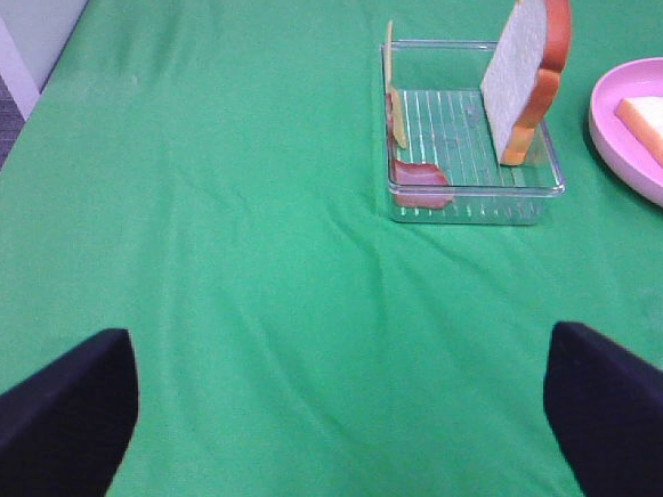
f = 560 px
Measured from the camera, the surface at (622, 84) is 21.4 inches away.
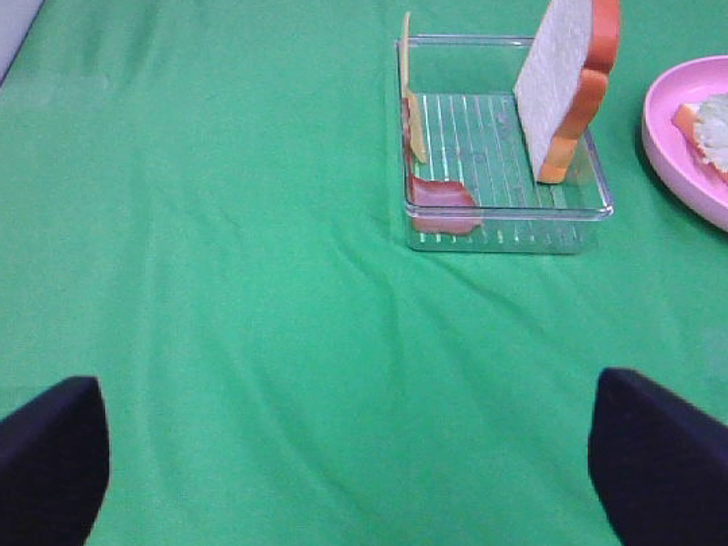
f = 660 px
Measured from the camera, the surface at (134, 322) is 16.4 inches away.
